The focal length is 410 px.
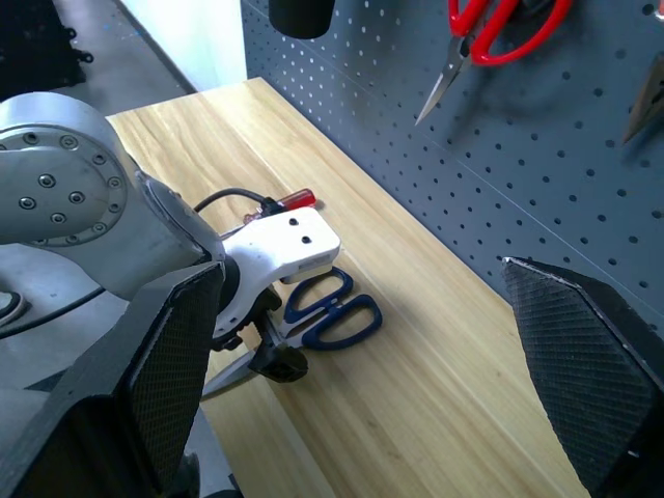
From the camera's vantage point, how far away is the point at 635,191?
0.264 meters

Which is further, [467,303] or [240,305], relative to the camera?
[467,303]

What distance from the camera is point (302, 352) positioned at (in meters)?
0.367

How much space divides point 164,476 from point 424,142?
0.398 meters

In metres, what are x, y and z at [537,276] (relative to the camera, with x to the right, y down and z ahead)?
(0.045, 0.006, 0.088)

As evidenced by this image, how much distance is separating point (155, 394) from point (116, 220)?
6.29 inches

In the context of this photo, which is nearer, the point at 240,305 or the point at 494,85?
the point at 240,305

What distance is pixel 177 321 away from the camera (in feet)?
0.248

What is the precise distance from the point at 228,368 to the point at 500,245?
27.2cm

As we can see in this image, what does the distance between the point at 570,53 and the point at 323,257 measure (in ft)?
0.672

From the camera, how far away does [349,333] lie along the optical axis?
1.247ft

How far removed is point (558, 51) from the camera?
0.858 ft

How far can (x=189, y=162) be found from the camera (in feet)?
1.751

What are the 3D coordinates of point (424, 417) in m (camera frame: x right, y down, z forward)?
(0.079, 0.139, 0.333)

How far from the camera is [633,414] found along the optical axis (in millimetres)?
61

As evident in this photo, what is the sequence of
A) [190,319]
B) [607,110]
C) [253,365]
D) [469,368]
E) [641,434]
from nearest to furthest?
[641,434] < [190,319] < [607,110] < [253,365] < [469,368]

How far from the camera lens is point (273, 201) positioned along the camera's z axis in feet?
1.440

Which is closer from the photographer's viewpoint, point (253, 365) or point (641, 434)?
point (641, 434)

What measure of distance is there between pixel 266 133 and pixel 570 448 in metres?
0.558

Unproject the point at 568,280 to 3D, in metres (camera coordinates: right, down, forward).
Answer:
(0.046, 0.006, 0.078)

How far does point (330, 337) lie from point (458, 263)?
16.3cm

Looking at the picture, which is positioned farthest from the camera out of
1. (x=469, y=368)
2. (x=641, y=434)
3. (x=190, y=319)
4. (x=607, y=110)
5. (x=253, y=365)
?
(x=469, y=368)

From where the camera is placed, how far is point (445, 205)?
1.423 feet
